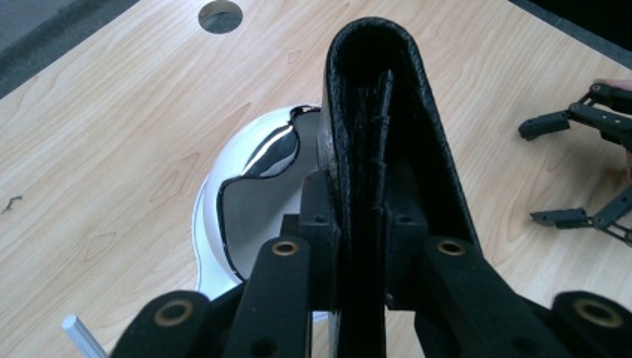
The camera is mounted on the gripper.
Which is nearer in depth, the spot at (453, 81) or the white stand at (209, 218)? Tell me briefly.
The white stand at (209, 218) is closer.
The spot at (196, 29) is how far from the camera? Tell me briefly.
It's roughly 35.0 centimetres from the lens.
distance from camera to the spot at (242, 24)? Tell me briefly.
Close to 35.6 centimetres.
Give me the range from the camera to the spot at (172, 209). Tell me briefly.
The depth is 28.3 centimetres.
